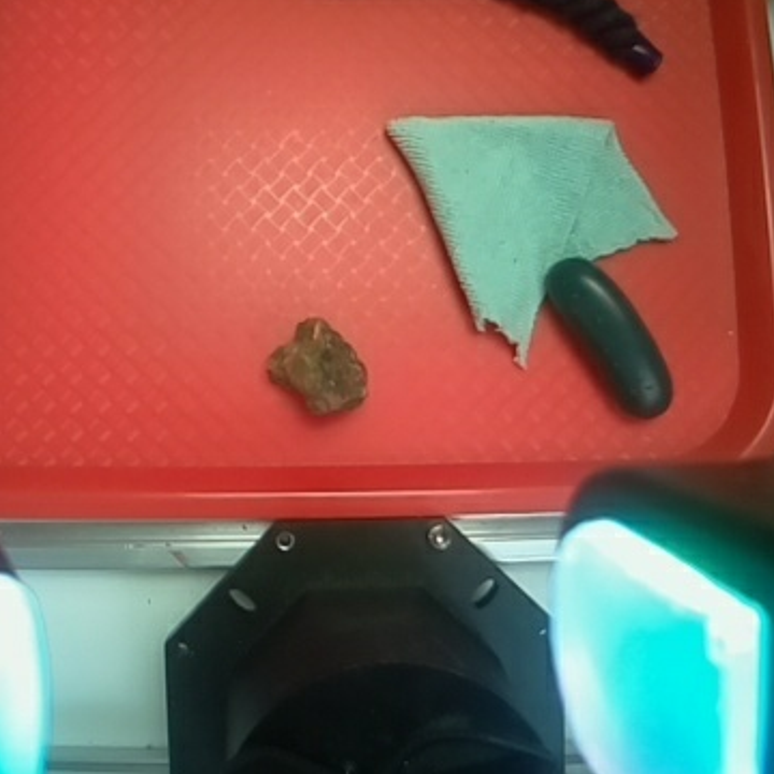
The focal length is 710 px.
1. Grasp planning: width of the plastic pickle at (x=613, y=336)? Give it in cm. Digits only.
2.6
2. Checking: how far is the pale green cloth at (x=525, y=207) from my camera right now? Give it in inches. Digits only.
11.4
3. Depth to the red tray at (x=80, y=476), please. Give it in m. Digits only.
0.284
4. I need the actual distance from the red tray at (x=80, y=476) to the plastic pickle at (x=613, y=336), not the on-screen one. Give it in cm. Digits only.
21.9
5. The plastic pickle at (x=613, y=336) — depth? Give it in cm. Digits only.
27.5
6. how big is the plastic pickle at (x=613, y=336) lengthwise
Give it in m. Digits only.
0.071
